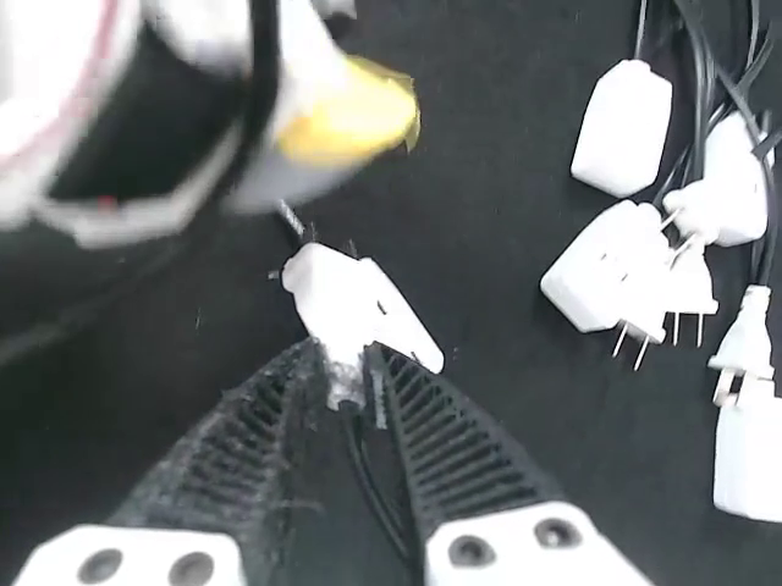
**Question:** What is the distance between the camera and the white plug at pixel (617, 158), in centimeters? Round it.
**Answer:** Depth: 23 centimeters.

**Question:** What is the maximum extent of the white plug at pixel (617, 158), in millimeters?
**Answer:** It comes to about 58 millimeters.

